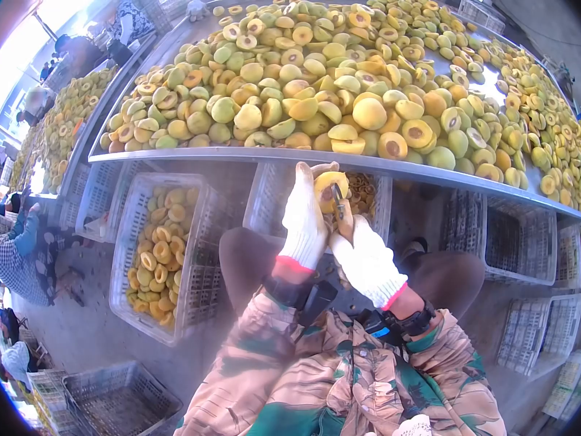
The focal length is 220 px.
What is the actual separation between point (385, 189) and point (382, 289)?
36.0cm

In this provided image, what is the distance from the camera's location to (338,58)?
17.92 inches

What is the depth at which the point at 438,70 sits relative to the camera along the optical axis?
476mm

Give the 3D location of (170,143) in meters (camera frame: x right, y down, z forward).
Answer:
(-0.289, -0.177, 0.457)

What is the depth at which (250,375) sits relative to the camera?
0.722 feet

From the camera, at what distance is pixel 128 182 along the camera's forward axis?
72.1cm

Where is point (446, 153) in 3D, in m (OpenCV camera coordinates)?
(0.309, -0.128, 0.350)

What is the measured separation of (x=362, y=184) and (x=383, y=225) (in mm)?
231

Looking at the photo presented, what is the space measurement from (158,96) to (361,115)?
0.51 metres

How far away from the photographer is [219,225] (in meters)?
0.76

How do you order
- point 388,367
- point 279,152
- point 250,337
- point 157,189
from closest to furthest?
point 388,367 → point 250,337 → point 279,152 → point 157,189

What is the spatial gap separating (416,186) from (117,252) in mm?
1116

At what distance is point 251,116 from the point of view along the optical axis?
41.7 centimetres

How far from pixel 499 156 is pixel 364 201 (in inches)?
16.85

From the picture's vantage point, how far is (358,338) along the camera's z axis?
35.0cm

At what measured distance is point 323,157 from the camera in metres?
0.38

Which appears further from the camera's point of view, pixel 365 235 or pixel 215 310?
pixel 215 310

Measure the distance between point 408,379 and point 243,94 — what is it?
24.02 inches

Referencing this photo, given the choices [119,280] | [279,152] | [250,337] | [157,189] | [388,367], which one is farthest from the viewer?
[157,189]

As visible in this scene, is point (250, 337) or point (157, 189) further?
point (157, 189)

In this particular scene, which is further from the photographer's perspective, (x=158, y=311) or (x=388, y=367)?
(x=158, y=311)

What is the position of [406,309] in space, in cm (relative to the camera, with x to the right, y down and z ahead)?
(14.0, 11.2, 22.9)

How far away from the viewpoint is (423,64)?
0.43 metres
